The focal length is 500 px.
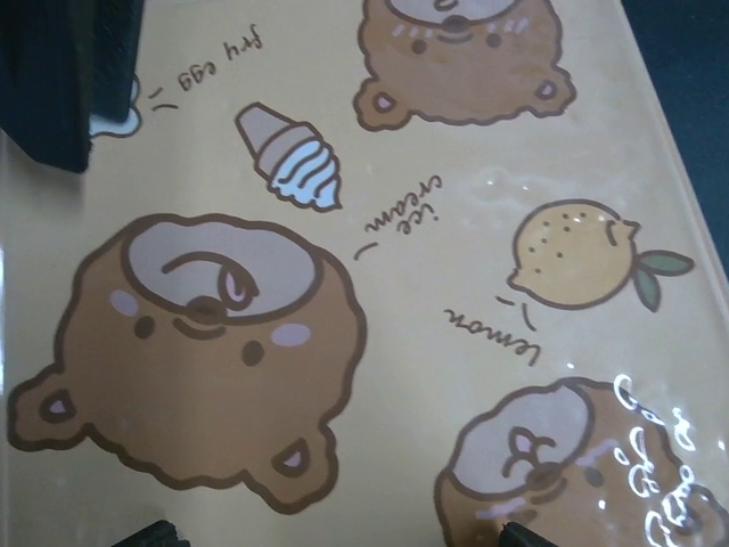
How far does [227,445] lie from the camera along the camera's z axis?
11.6cm

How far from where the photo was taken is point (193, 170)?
0.425 ft

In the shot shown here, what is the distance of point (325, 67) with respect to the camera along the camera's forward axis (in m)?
0.140

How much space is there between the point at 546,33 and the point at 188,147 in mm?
107

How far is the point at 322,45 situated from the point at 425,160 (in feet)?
0.149

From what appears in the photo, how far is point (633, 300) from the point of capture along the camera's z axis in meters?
0.126

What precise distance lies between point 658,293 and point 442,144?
66 mm

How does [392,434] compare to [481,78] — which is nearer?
[392,434]

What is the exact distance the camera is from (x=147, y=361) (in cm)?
11.9

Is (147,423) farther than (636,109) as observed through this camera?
No

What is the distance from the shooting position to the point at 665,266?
0.420ft

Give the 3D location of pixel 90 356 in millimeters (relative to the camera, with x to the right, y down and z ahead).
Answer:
(-68, 21, 119)

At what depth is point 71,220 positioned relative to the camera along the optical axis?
0.413 feet

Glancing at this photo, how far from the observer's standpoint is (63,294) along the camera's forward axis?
0.122 metres

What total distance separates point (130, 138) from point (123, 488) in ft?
0.294

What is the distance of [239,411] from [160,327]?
0.029m

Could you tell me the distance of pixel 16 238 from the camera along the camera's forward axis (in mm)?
125

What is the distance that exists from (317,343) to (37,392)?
7.0 centimetres

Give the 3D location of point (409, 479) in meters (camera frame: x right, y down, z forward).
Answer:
(0.010, 0.047, 0.114)

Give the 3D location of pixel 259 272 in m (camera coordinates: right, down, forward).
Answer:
(-0.027, 0.000, 0.124)
